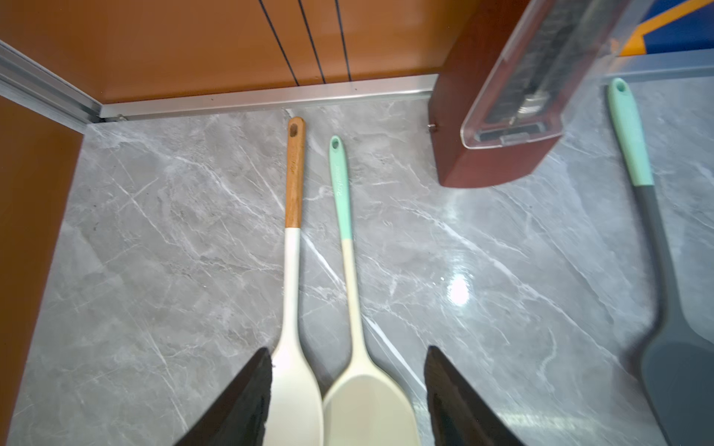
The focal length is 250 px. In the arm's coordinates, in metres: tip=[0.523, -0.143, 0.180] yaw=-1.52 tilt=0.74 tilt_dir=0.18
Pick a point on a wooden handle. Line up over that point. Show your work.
Wooden handle: at (296, 126)
Where the gripper would land: (368, 317)
Offset right in the image: about -0.079 m
Offset up in the image: about 0.197 m
Image right, in the arm's axes = (cos(yaw), sin(yaw)) = (cos(-1.52), sin(-1.52)) = (0.051, -0.999)
Image up, in the arm's axes = (-sin(yaw), cos(yaw)) = (0.999, 0.051)
Move = offset right * image right + offset up * image up = -0.079 * (0.051, -0.999) + 0.197 * (0.999, 0.051) = (0.193, 0.089) m
Target = tip + move = (0.523, -0.143) + (0.193, 0.089) = (0.716, -0.054) m
Distance to move = sqrt(0.193^2 + 0.089^2) = 0.213 m
Lined up before the move (within 0.02 m)? 0.213 >= 0.02, so no
